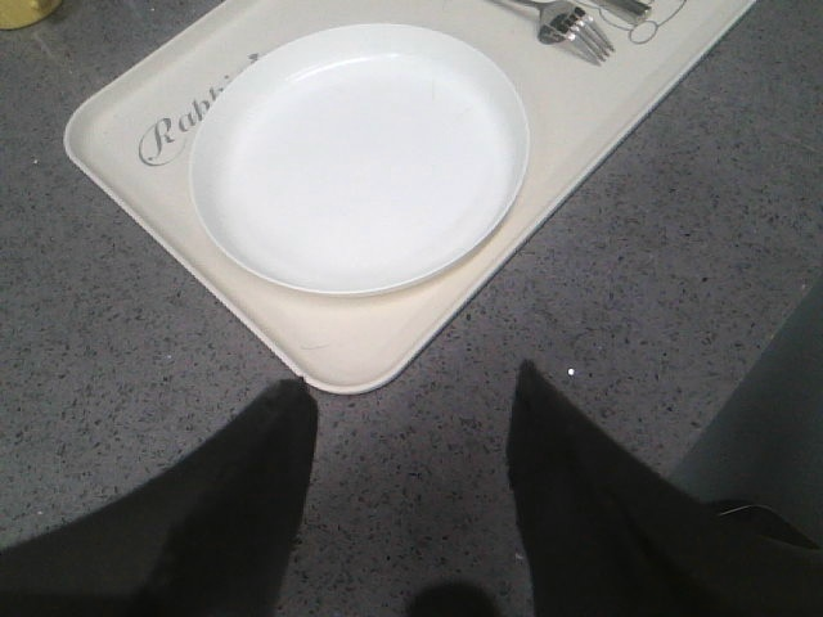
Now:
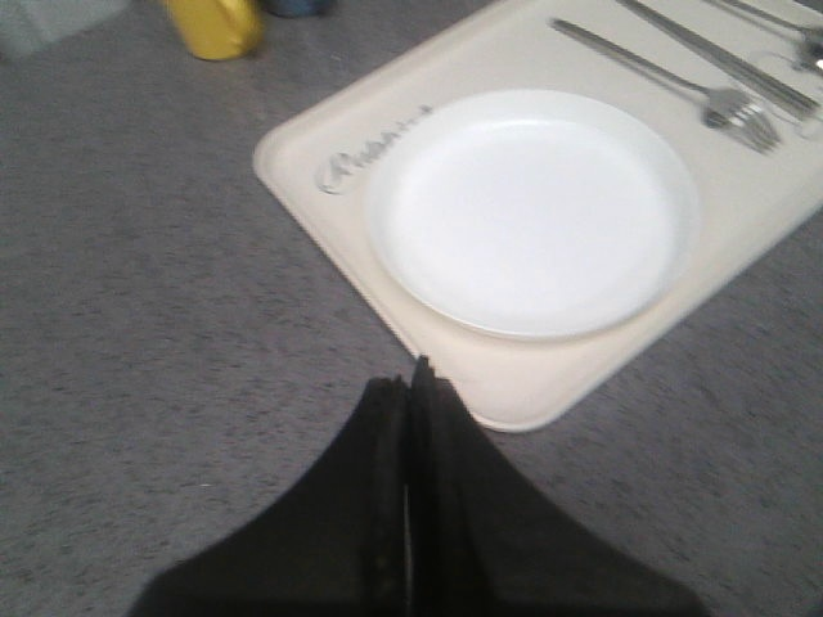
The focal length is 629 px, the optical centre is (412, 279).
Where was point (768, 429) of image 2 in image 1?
[608, 343]
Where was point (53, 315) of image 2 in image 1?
out of view
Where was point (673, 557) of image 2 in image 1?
hidden
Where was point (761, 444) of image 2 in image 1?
[602, 359]
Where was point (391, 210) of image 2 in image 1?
[217, 175]
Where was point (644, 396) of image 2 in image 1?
[489, 331]
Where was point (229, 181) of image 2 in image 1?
[38, 169]
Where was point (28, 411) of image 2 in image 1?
out of view
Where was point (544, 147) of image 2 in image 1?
[375, 84]
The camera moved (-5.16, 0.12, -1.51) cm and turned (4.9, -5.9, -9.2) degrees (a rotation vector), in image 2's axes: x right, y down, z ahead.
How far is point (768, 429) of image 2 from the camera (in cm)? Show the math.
In image 1: (608, 343)
Lens distortion: small
Without the rotation = (608, 343) rotated by (-4.9, 5.9, 9.2) degrees = (667, 439)
Parallax in x = 667 - 768 = -101 px
Pixels from centre = 667 - 412 = 255 px
Depth = (focal length * move right - pixels from centre * move ahead) / parallax = (629 * (-5.16) - 255 * (-1.51)) / (-101) = (-3245.64 - (-385.05)) / (-101) = -2860.59 / (-101) = 28.3 cm
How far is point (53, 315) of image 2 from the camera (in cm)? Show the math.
In image 1: out of view, so can't triangulate
Depth by eye ~ 38.2 cm
